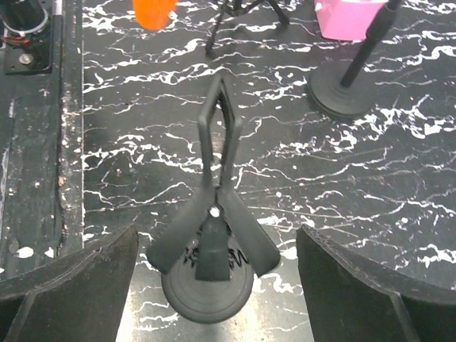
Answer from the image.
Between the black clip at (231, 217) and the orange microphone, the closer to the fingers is the black clip.
